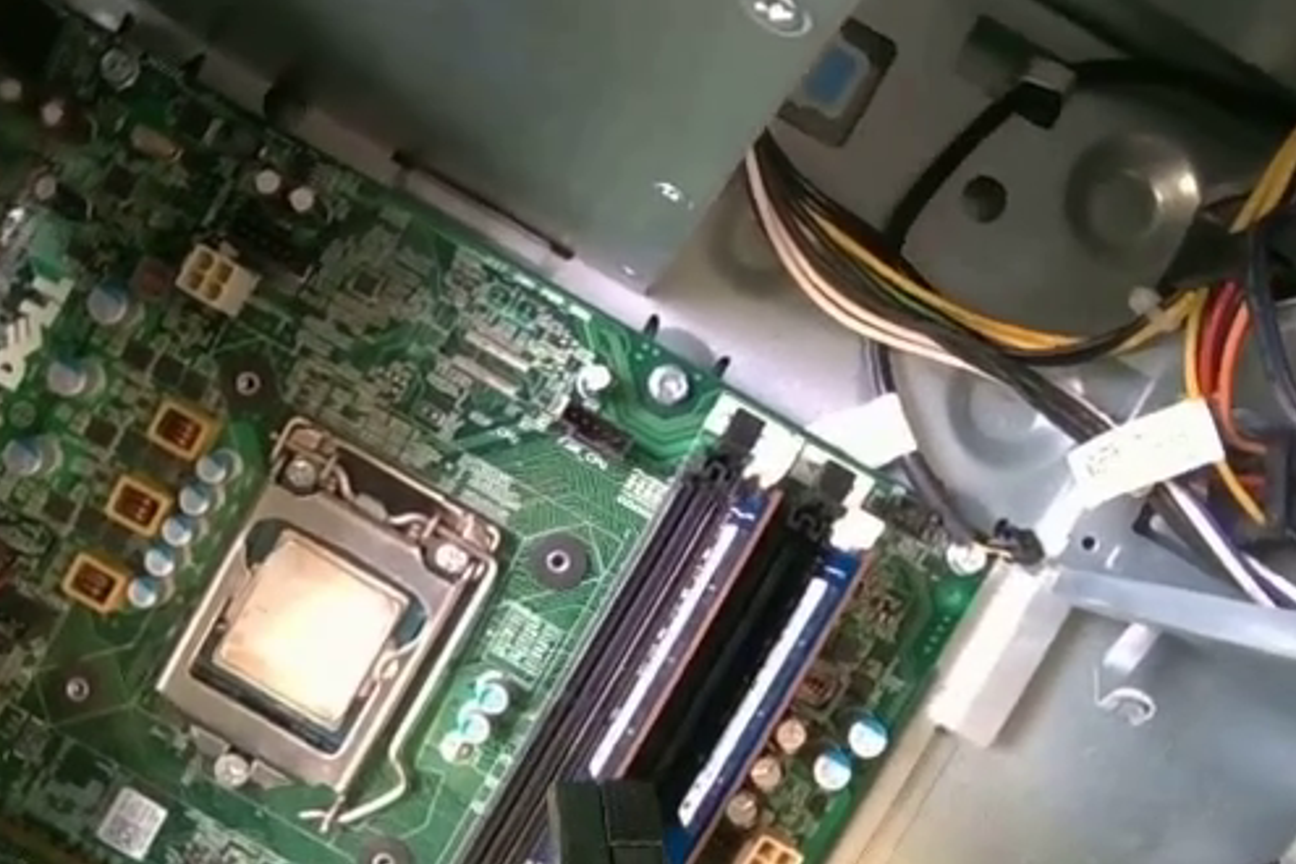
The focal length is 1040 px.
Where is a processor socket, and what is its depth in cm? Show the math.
Pixel: (354, 577)
Endpoints: (253, 755), (405, 477)
Size in the image = √((405 - 253)² + (755 - 477)²) = 317 px
Real size ≈ 6.6 cm
Distance = focal length × real size / size in the image = 1040 × 6.6 / 317 = 21.7 cm
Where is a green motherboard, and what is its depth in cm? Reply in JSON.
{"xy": [205, 598], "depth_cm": 21.5}
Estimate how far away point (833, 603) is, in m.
0.19
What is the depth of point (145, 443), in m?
0.22
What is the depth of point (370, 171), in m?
0.22
